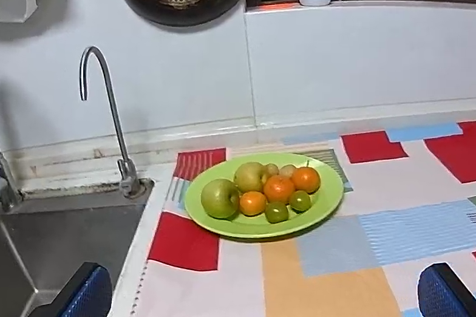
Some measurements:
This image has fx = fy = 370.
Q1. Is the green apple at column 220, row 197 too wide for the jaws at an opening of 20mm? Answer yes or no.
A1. yes

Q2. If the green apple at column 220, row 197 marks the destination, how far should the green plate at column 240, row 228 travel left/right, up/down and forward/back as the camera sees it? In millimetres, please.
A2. 25mm to the left; 37mm up; 6mm forward

